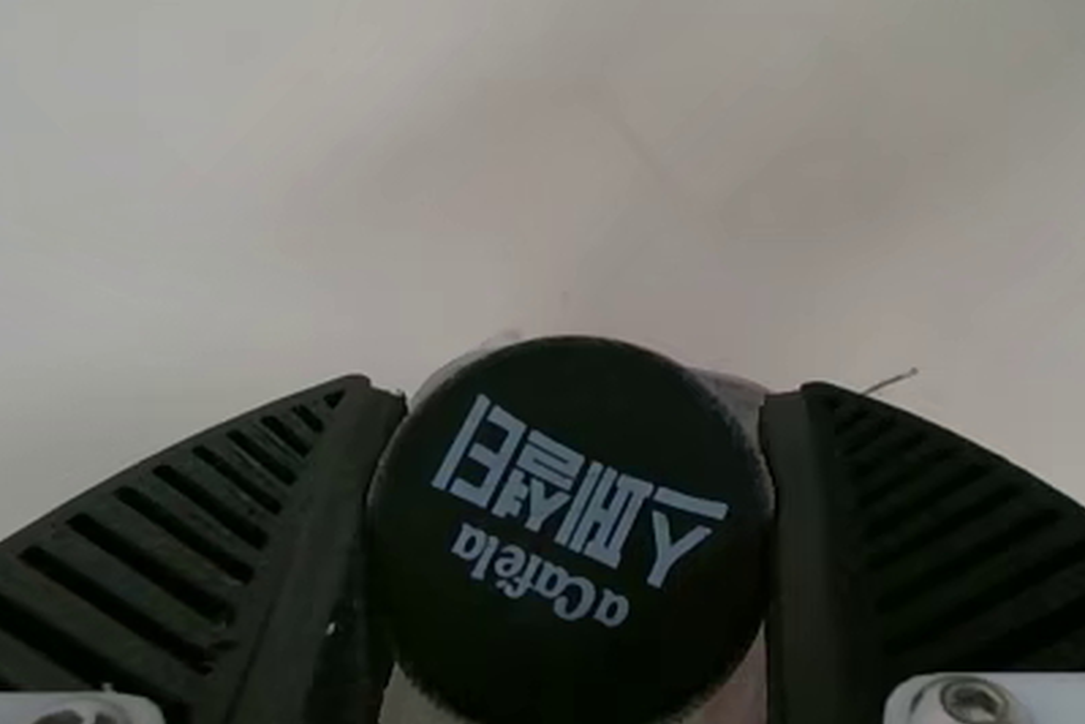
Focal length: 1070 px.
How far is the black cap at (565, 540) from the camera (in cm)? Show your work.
Physical size ≈ 3.7 cm
Endpoints: (371, 540), (762, 540)
Size in the image = 762 - 371 = 391 px
Distance from the camera = focal length × physical size / size in the image = 1070 × 3.7 / 391 = 10.1 cm
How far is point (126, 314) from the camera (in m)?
0.277
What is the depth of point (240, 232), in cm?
28.6
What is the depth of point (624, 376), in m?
0.105
